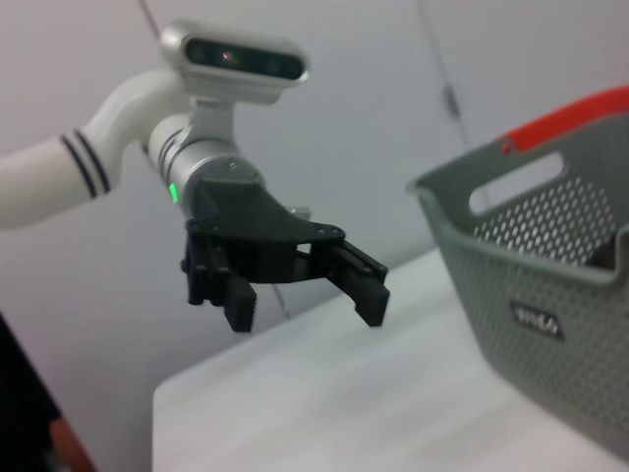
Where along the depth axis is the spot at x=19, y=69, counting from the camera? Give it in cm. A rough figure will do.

79cm

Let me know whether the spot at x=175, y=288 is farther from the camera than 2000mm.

no

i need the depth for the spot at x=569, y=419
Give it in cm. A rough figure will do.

45cm

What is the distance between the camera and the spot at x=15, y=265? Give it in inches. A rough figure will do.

33in

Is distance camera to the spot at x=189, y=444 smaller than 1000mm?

yes

